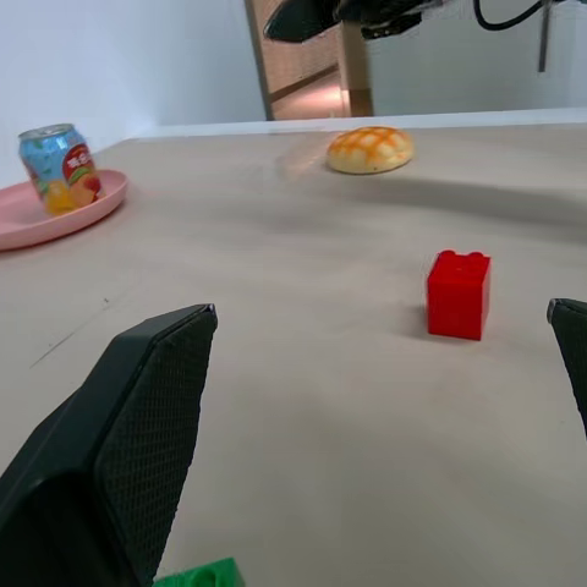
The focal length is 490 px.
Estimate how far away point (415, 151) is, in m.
0.591
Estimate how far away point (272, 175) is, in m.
0.579
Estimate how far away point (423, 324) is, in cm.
29.4
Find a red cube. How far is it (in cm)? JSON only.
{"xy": [459, 278], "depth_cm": 26.1}
